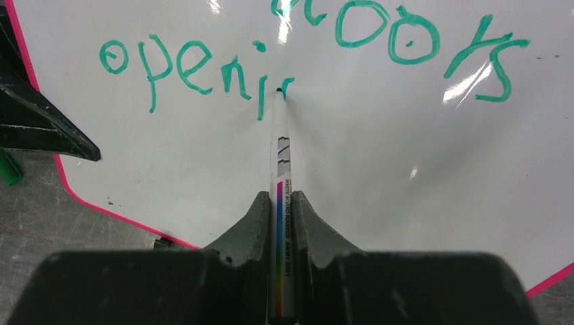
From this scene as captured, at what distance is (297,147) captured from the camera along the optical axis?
0.192 metres

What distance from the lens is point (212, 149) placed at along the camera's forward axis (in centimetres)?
21.1

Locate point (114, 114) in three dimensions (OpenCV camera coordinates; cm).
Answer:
(-12.7, -3.6, 21.6)

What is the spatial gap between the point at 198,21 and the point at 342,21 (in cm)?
7.8

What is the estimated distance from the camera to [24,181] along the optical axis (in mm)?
320

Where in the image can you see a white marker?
(281, 145)

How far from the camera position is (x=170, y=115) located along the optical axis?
0.663 feet

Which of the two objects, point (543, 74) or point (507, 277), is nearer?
point (507, 277)

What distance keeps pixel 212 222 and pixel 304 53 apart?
175 millimetres

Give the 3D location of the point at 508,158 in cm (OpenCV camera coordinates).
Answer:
(12.4, -0.3, 16.1)

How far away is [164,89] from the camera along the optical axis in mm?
191

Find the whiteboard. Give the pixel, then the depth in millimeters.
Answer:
[420,176], 181 millimeters

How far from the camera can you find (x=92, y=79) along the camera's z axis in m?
0.201

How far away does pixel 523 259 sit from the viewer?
0.202 m

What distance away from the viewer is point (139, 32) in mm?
171

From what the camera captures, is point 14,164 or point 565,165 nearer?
point 565,165

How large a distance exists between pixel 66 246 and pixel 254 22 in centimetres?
32.3

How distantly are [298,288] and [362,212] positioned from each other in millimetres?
135

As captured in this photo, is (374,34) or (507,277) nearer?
(507,277)
